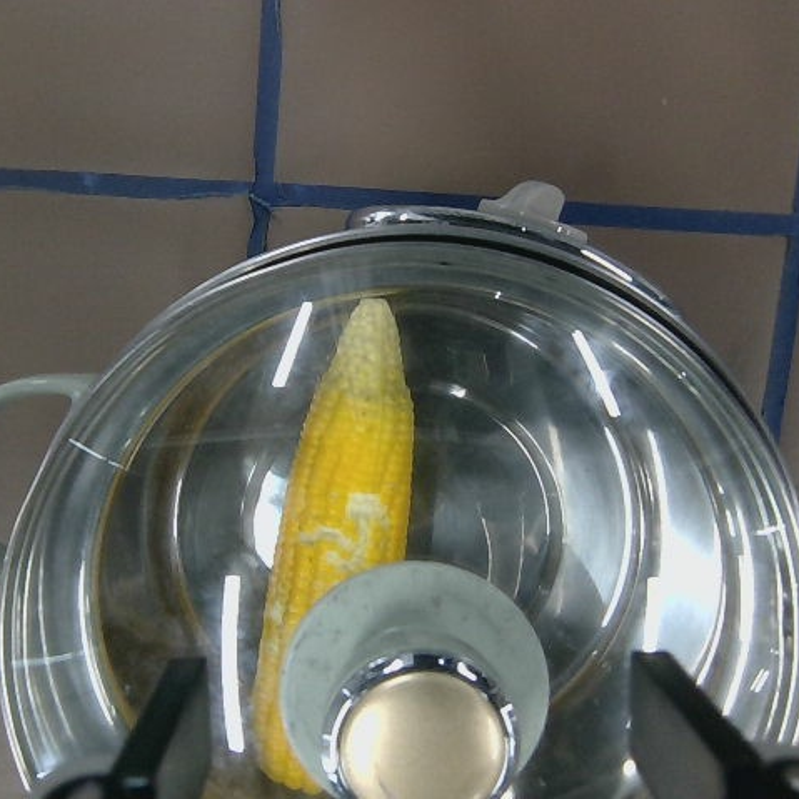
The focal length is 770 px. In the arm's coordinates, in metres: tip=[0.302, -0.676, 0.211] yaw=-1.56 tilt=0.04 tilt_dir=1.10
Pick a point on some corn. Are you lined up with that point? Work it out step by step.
Corn: pixel (344, 522)
Where the gripper would land: (414, 666)
Gap right in the picture ≈ -0.021 m
Gap up in the picture ≈ 0.006 m
Picture right, in the arm's axes = (cos(yaw), sin(yaw)) = (cos(-1.56), sin(-1.56)) = (0.011, -1.000)
Picture up, in the arm's axes = (-sin(yaw), cos(yaw)) = (1.000, 0.011)
Move = gap right · picture right + gap up · picture up = -0.021 · (0.011, -1.000) + 0.006 · (1.000, 0.011) = (0.006, 0.021) m
Goal = tip + move = (0.302, -0.676) + (0.006, 0.021) = (0.308, -0.655) m
Distance to move = √(0.006² + 0.021²) = 0.022 m
Lined up (within 0.02 m)? 0.022 ≥ 0.02, so no
